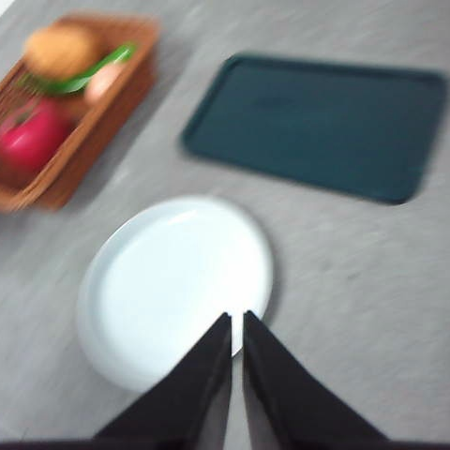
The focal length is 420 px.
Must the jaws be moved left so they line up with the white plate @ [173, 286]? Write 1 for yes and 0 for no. 1
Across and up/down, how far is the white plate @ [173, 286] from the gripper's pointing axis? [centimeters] 5.9 cm to the left, 13.1 cm down.
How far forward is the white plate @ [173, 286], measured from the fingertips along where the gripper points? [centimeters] 25.2 cm.
